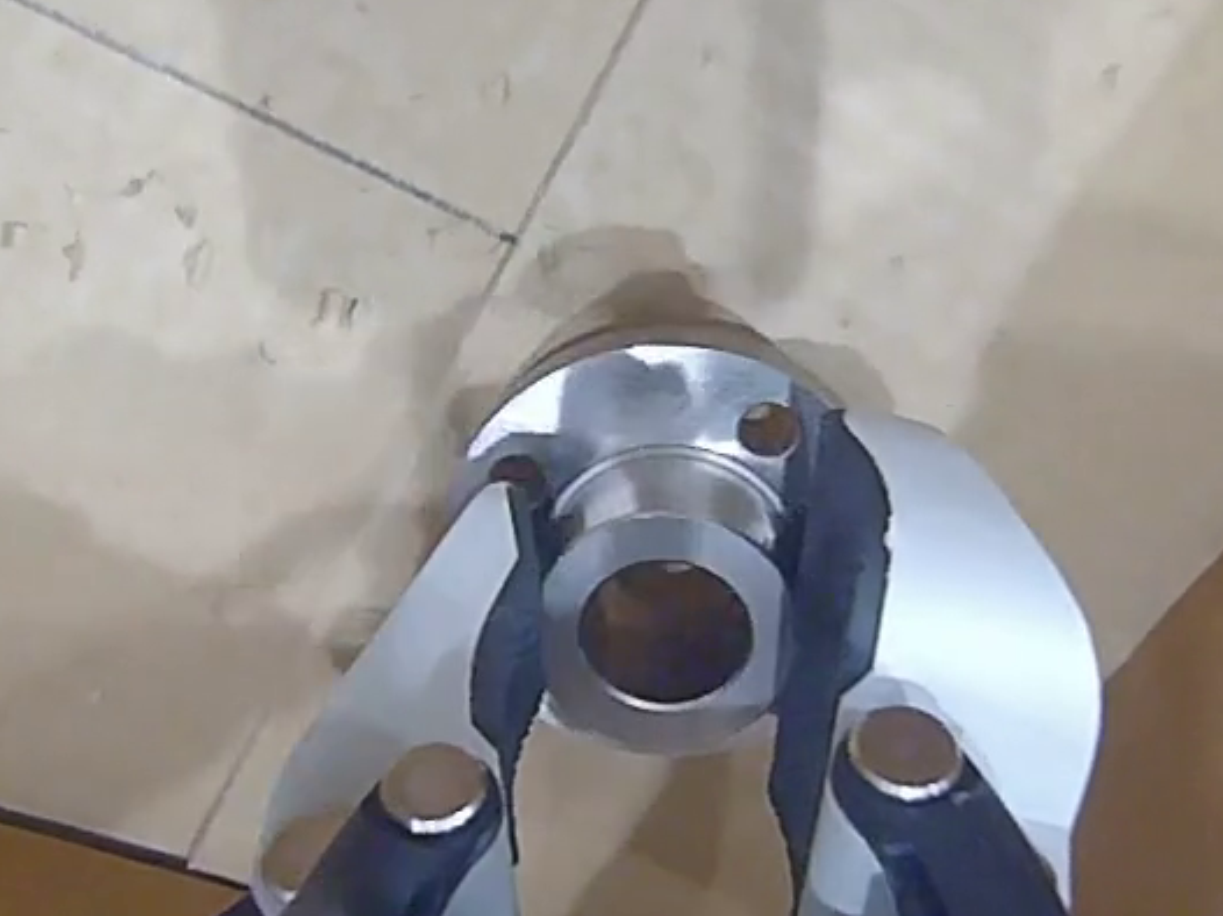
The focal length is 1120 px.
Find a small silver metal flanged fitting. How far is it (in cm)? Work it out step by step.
Location: (661, 621)
Endpoints: (592, 734), (663, 326)
Span in pixels = sqrt((663 - 592)**2 + (734 - 326)**2) = 414 px
True span ~ 4.8 cm
Depth = focal length * true span / span in pixels = 1120 * 4.8 / 414 = 13.0 cm
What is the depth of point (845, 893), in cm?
8.5
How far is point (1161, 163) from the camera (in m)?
0.139
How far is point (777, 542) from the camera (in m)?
0.125
